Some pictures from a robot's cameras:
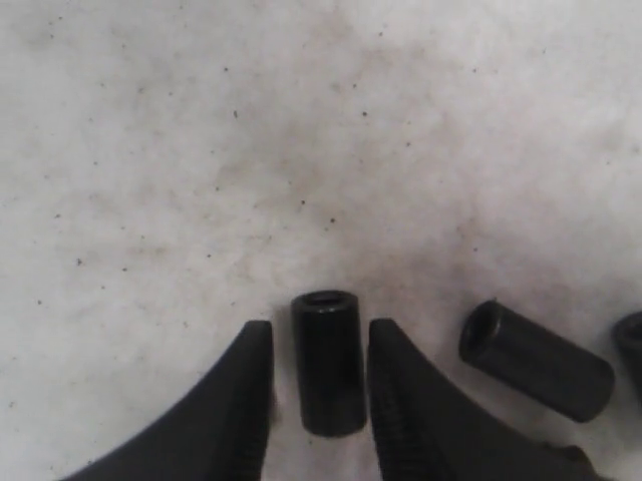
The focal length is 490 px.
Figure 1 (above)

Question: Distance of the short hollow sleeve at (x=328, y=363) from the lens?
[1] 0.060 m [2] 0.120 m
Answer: 2

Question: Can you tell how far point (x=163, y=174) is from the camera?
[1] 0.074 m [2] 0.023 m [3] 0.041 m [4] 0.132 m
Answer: 4

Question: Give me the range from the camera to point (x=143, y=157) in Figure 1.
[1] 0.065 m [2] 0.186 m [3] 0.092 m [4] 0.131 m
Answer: 4

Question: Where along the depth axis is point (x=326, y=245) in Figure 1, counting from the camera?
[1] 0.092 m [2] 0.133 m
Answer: 2

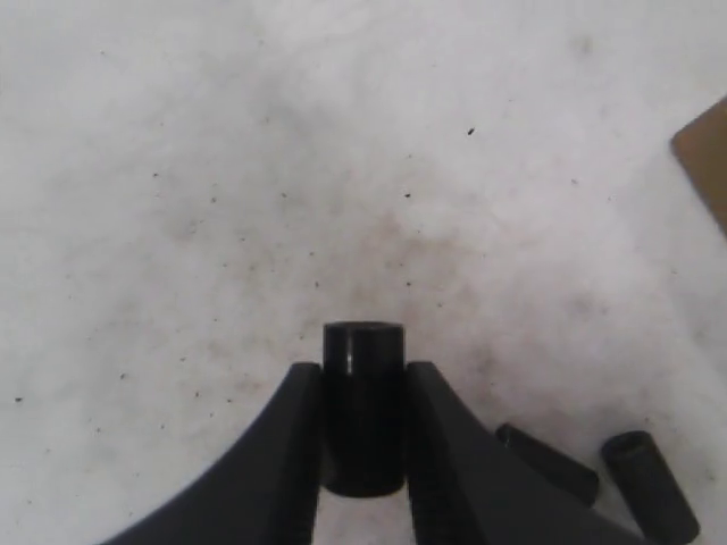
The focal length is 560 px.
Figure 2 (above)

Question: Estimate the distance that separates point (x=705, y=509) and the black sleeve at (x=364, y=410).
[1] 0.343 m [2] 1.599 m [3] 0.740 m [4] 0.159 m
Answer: 4

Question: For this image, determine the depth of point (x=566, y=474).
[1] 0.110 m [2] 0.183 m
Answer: 2

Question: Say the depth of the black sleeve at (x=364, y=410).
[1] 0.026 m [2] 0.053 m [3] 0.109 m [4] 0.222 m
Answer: 3

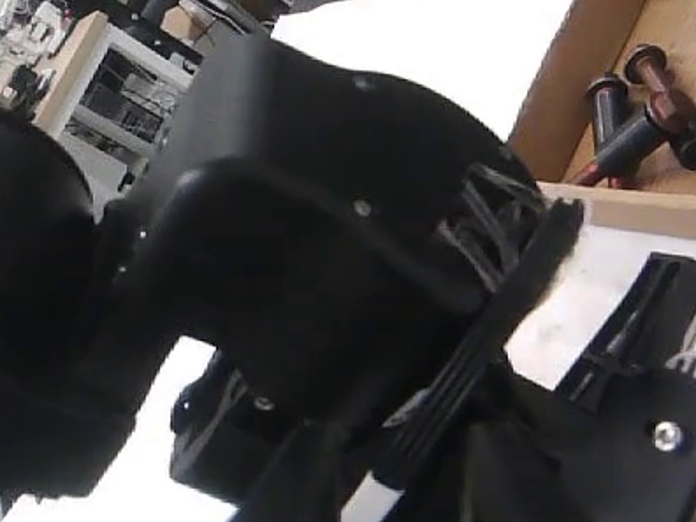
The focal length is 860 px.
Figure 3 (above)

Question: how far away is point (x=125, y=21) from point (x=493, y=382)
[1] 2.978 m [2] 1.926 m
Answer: 2

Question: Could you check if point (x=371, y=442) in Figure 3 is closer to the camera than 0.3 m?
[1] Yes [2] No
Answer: 1

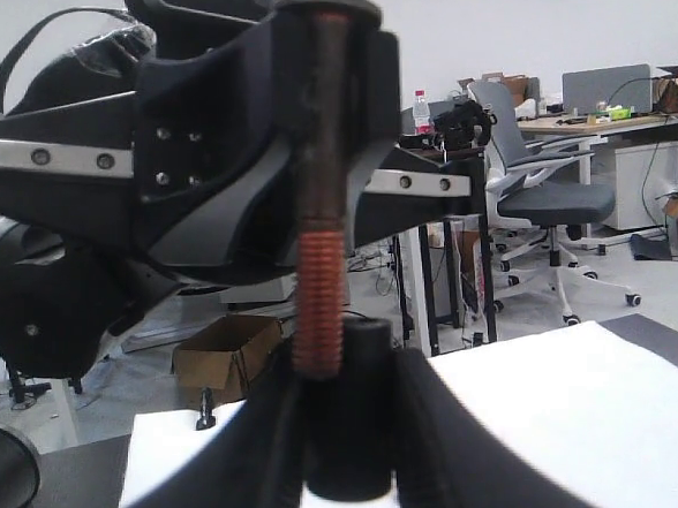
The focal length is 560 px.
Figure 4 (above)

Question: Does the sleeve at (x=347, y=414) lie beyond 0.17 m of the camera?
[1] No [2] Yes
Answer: 1

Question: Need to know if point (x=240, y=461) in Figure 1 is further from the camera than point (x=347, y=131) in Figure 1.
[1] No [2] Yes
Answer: 1

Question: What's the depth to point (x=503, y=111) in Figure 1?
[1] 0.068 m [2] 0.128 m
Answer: 2

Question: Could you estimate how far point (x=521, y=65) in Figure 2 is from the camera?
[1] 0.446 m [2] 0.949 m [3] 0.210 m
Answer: 3

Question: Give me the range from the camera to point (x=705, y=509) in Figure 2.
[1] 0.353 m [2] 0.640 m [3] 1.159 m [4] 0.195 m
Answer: 4

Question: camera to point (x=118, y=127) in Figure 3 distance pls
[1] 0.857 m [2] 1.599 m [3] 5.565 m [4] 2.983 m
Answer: 4

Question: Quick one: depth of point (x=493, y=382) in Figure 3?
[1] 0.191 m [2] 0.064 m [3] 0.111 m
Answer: 1

